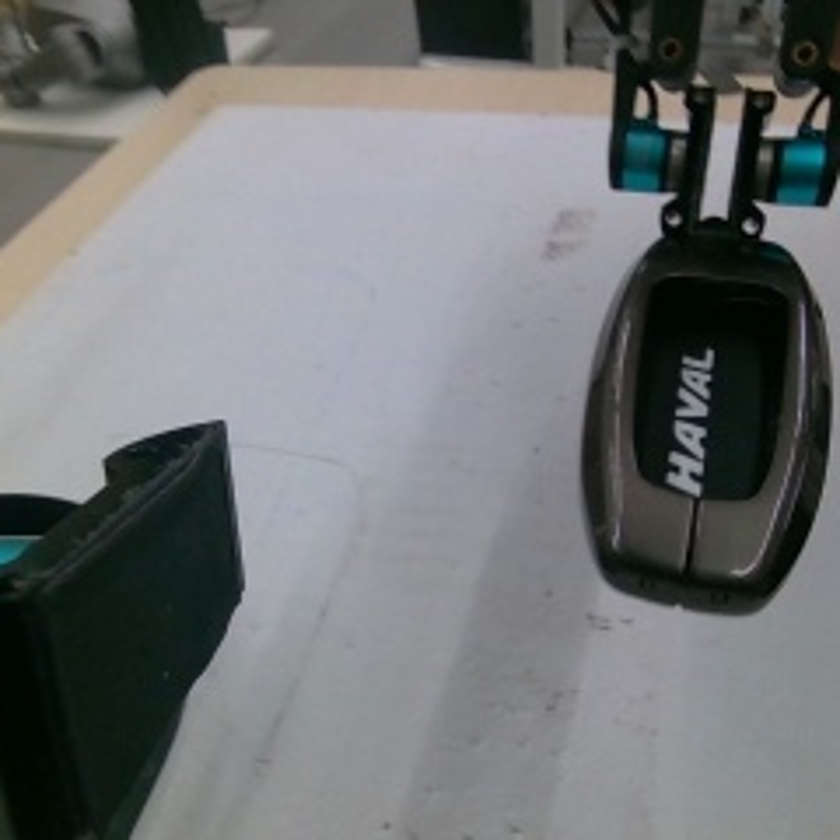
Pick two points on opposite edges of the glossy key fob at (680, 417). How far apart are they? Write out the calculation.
Physical size ≈ 4.0 cm
Opposite edges: (590, 406), (827, 435)
Size in pixels = sqrt((827 - 590)^2 + (435 - 406)^2) = 239 px
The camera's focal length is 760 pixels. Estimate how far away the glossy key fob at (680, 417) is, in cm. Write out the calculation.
Depth = focal length * physical size / size in pixels = 760 * 4.0 / 239 = 12.7 cm
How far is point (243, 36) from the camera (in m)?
2.312
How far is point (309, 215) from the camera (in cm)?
47.0
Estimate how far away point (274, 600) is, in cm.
28.8
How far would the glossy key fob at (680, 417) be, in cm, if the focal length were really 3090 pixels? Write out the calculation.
Depth = focal length * physical size / size in pixels = 3090 * 4.0 / 239 = 51.7 cm
